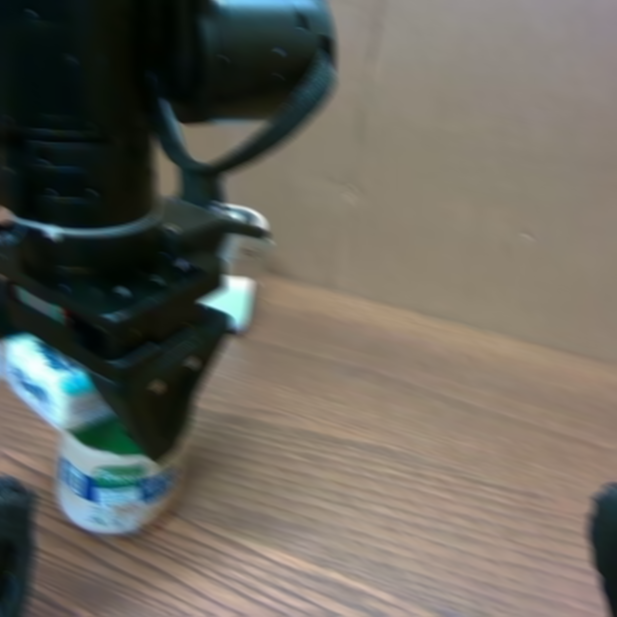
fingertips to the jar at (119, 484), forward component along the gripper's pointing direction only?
Along where the gripper points, the separation between its tips and the jar at (119, 484) is 137 mm.

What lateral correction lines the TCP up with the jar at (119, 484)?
The lateral shift required before the jaws line up with the jar at (119, 484) is 102 mm to the left.

